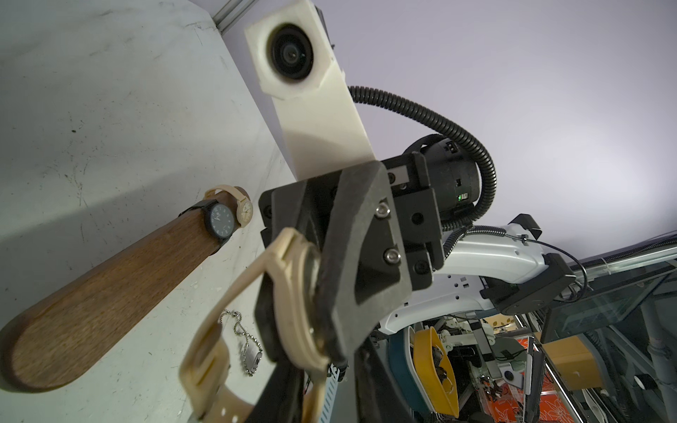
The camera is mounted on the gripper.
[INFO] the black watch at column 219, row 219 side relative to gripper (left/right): left
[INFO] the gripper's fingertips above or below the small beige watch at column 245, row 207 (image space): below
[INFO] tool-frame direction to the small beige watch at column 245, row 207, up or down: down
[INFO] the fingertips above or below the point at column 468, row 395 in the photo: above
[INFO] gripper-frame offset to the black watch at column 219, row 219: 13.4 cm to the left / 5.0 cm down / 18.4 cm forward
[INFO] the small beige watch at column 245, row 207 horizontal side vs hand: left
